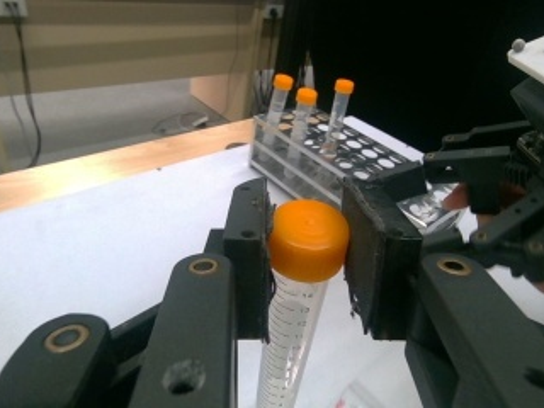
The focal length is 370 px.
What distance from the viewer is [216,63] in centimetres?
173.3

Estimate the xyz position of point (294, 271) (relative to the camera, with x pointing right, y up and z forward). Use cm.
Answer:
(0.6, -1.7, 9.5)

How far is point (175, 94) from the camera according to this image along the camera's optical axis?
7.925ft

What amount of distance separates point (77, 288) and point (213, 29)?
157.3cm

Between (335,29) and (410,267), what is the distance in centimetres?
153.2

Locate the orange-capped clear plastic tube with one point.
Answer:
[298, 281]

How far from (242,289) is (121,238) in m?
0.309

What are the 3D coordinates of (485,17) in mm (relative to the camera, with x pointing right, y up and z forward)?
(560, 489, 968)

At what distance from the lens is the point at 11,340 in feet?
0.854

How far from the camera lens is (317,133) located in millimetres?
443

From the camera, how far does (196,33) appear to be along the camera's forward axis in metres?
1.595

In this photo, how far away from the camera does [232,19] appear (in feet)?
5.422

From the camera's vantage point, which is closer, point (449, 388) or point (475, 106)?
point (449, 388)

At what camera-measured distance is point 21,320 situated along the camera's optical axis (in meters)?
0.274

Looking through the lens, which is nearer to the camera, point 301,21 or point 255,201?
point 255,201

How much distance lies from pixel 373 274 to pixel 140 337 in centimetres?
5.0

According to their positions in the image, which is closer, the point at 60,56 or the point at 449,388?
the point at 449,388

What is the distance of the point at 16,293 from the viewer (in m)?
0.291
